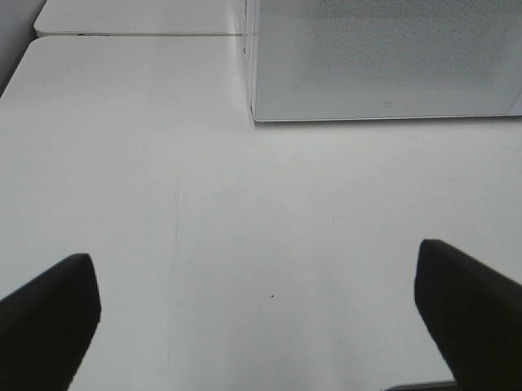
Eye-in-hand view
Question: Would a move to the left bring the gripper in line with the thin pale scratch at <175, 245>? Write 1 for yes and 0 for no.
Answer: 1

Question: What forward distance along the approach axis separates the fingertips from the thin pale scratch at <175, 245>, in millimetres? A rough figure will do.
Answer: approximately 266 mm

